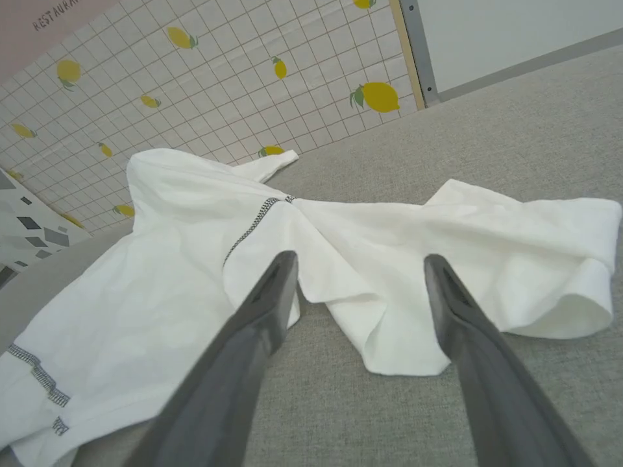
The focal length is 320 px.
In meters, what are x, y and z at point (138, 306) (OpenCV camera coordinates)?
(-0.145, 0.062, 0.286)

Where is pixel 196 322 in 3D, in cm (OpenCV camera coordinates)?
(-8.3, 6.5, 24.4)

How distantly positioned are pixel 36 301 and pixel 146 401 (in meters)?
0.310

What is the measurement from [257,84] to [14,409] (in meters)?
0.757

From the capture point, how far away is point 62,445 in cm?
21.1

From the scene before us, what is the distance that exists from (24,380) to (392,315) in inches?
12.91

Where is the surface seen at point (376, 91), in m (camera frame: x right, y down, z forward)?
(0.164, -0.357, 0.791)

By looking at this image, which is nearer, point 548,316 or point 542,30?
point 548,316

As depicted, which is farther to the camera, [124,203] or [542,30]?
[124,203]

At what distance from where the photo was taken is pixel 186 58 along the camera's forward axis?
0.796 meters

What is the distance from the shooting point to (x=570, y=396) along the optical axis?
0.115 m

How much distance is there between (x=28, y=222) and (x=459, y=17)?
5.241ft

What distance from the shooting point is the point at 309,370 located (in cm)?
17.7

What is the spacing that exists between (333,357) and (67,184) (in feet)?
4.135

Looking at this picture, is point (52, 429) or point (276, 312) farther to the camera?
point (52, 429)

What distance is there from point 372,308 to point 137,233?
0.289 metres

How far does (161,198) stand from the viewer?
13.36 inches

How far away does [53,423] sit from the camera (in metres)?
0.240

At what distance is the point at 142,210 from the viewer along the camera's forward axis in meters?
0.365

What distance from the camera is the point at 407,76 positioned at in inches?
29.68

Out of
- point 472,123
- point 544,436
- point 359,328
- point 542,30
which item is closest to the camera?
point 544,436

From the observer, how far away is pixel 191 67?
0.810m

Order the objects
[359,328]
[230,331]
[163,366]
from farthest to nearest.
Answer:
[163,366] > [359,328] > [230,331]
